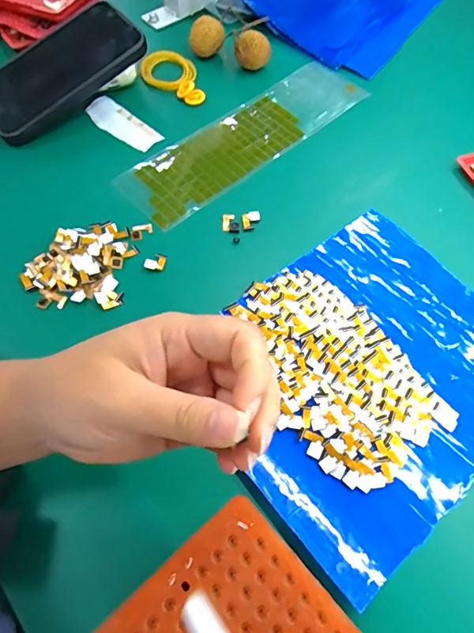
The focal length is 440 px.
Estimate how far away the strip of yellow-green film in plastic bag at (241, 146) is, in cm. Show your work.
Endpoints: (138, 206), (339, 73)
True size: about 23.2 cm
Size in pixels = sqrt((339 - 138)^2 + (206 - 73)^2) = 241 px
Distance from the camera = focal length * true size / size in pixels = 440 * 23.2 / 241 = 42.4 cm
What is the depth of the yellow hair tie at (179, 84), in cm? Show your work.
Endpoints: (141, 62), (205, 95)
True size: about 7.4 cm
Size in pixels = sqrt((205 - 141)^2 + (95 - 62)^2) = 72 px
Distance from the camera = focal length * true size / size in pixels = 440 * 7.4 / 72 = 45.2 cm
